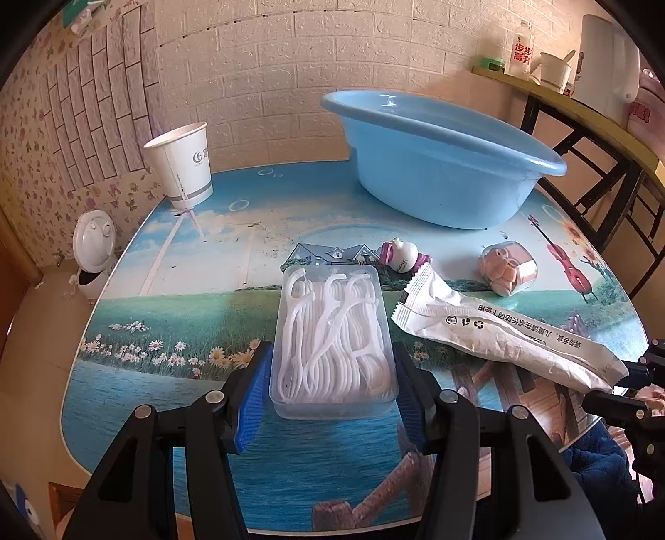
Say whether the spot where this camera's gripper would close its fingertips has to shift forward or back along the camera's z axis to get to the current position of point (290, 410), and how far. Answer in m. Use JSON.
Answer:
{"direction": "back", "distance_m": 0.031}

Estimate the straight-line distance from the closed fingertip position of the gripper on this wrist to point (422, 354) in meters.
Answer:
0.052

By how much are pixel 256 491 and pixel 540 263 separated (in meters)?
0.284

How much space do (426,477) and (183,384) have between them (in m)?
0.137

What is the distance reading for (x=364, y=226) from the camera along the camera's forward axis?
0.213 metres

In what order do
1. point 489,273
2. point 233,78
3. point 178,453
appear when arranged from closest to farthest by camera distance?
1. point 178,453
2. point 489,273
3. point 233,78

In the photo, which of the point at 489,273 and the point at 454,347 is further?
the point at 489,273

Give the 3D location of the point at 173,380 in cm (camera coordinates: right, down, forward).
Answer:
(-9.3, 5.7, 12.0)

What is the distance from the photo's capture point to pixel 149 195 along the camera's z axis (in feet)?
2.385

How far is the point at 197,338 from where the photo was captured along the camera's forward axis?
14.0 cm

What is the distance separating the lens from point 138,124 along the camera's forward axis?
51.6 cm

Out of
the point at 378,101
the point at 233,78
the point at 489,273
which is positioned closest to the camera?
the point at 489,273

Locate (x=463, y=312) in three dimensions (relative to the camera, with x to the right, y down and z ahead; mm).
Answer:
(75, 18, 132)

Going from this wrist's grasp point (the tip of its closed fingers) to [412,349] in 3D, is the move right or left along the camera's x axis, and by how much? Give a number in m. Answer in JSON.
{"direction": "right", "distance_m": 0.046}

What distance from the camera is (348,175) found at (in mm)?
283

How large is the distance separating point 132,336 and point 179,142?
0.181m

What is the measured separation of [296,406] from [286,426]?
24 mm

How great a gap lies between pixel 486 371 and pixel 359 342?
0.083 metres

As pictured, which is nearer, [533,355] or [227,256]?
[533,355]

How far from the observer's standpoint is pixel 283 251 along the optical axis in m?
0.192

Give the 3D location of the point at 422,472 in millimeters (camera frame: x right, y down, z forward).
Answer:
(43, 90, 90)

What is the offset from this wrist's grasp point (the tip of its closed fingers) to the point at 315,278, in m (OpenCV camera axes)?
(-0.009, -0.036, 0.009)

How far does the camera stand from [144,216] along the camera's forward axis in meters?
0.792

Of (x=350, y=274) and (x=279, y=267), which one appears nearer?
(x=350, y=274)

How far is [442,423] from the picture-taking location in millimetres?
68

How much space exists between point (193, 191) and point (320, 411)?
0.252 meters

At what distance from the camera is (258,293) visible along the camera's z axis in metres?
0.164
